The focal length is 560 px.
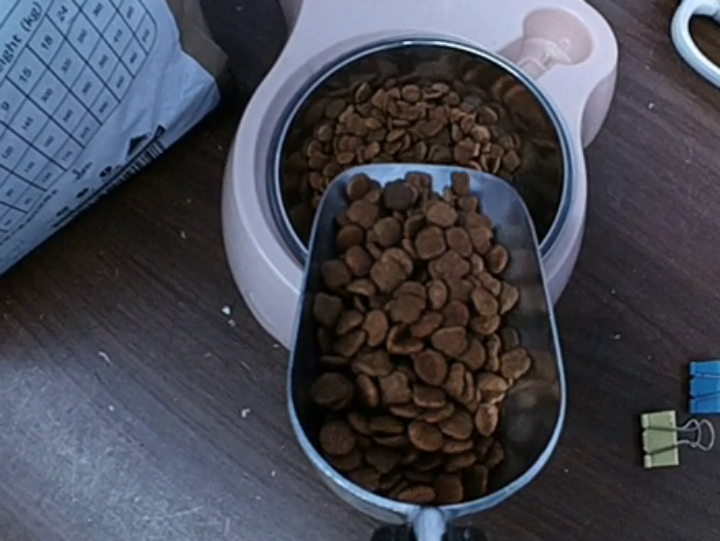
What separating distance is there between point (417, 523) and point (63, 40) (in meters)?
0.15

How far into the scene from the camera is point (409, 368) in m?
0.12

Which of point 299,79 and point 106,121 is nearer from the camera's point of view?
point 106,121

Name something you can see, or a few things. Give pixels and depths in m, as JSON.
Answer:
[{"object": "pink double bowl", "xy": [257, 261], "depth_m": 0.199}, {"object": "metal scoop", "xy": [422, 334], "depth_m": 0.126}]

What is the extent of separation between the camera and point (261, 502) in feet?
0.72

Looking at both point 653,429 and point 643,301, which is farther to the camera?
point 643,301

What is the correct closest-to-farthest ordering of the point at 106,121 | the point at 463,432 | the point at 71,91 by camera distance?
the point at 463,432
the point at 71,91
the point at 106,121

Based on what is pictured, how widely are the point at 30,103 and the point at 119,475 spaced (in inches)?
6.29

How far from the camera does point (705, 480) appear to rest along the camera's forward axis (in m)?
0.22

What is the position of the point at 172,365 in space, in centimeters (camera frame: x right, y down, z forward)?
(-8.2, 4.1, 23.3)

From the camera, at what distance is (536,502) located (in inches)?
8.68

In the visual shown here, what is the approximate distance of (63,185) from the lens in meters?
0.18

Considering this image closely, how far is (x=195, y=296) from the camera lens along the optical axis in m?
0.24

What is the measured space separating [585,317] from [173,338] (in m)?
0.19

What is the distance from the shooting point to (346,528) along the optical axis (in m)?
0.22

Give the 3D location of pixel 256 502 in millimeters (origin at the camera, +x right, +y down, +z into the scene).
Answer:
(-45, 97, 219)

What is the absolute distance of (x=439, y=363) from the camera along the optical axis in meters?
0.12

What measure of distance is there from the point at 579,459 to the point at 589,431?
0.01 meters
